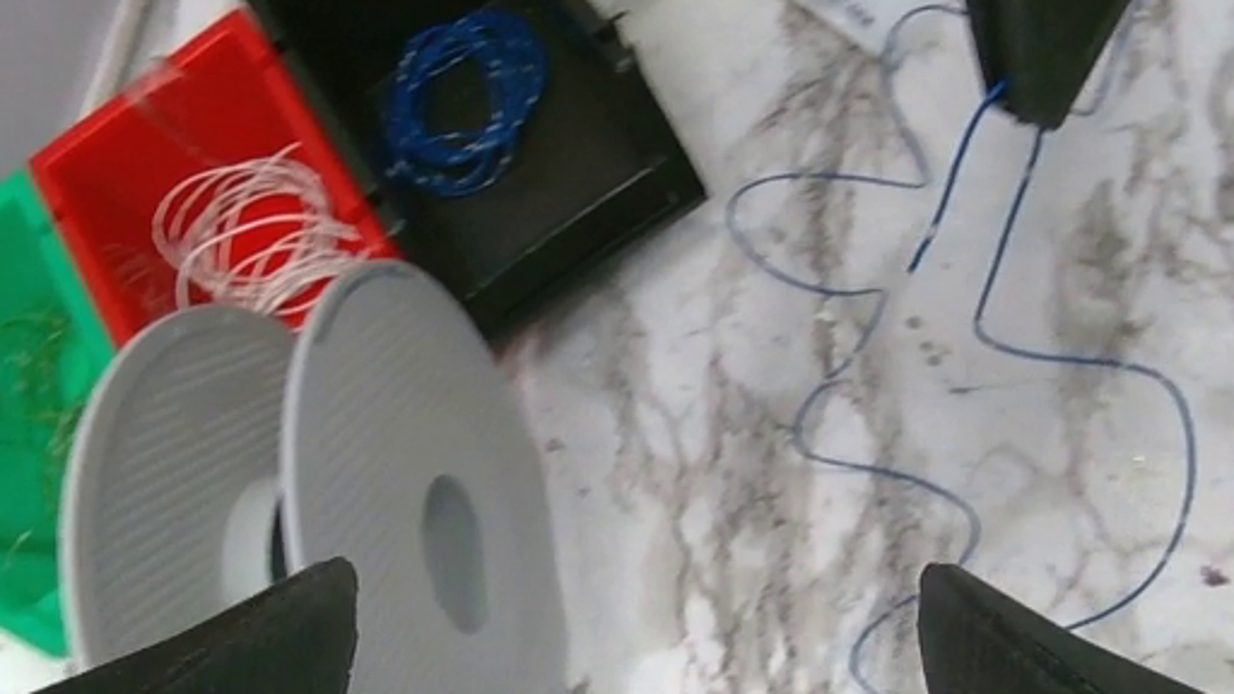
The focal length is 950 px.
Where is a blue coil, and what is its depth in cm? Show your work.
Location: (454, 165)
Opposite edges: (423, 188), (499, 11)
Size in pixels = √((499 - 423)² + (188 - 11)²) = 193 px
Physical size ≈ 9.5 cm
Depth = focal length · physical size / size in pixels = 950 · 9.5 / 193 = 46.8 cm
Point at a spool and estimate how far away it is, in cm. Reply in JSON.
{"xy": [249, 454], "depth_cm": 31.5}
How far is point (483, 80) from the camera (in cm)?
46.1
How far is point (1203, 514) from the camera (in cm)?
37.2
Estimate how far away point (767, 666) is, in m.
0.394
